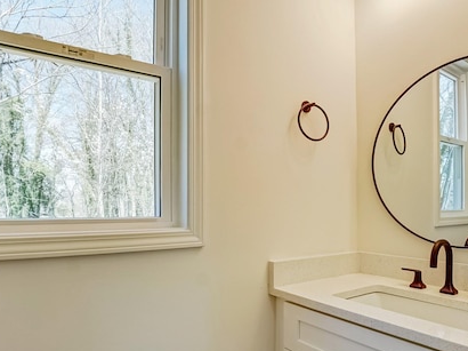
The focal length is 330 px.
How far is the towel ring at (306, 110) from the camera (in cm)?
148.2
